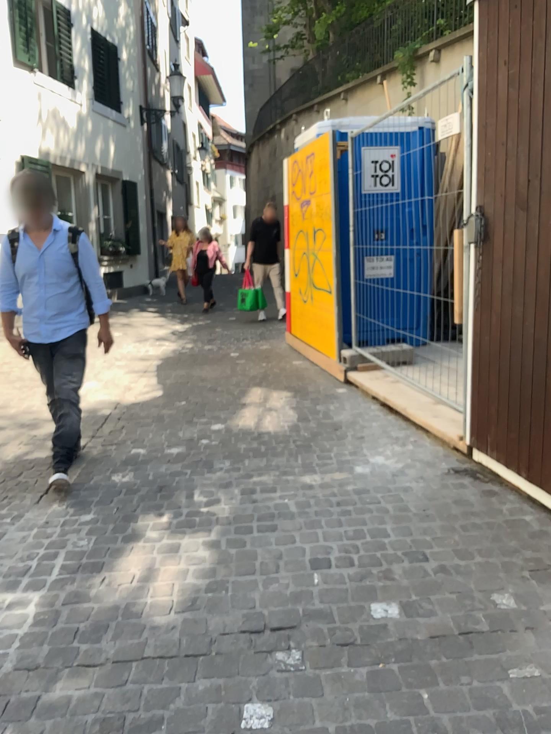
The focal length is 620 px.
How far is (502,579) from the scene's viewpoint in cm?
231

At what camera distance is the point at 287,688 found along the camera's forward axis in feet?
5.96

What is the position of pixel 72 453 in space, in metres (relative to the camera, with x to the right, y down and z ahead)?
(-1.15, 0.50, 3.49)

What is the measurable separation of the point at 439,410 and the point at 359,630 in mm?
2316

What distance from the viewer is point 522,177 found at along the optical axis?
2658 mm

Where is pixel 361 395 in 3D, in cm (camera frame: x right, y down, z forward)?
(68, 25, 494)

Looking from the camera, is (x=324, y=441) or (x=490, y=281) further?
(x=324, y=441)

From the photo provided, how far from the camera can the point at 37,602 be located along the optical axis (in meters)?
2.31

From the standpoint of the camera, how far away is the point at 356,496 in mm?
3084

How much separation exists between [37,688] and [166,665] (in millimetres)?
386

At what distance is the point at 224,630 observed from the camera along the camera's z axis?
209 centimetres

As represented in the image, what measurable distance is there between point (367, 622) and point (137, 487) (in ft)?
5.36

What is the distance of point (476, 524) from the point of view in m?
2.73

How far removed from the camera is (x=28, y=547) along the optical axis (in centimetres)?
272

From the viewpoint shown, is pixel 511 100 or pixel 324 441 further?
pixel 324 441

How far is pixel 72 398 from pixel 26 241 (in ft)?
2.96

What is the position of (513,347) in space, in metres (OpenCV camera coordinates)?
(1.09, -0.08, 2.85)

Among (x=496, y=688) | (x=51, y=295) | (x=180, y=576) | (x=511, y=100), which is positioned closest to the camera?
(x=496, y=688)

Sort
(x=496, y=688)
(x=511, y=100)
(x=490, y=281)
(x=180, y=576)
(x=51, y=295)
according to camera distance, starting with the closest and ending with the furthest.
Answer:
1. (x=496, y=688)
2. (x=180, y=576)
3. (x=511, y=100)
4. (x=490, y=281)
5. (x=51, y=295)

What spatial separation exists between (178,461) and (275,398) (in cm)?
145

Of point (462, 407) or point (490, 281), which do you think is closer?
point (490, 281)

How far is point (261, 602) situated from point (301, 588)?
0.17 meters

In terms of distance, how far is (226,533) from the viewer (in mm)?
2766
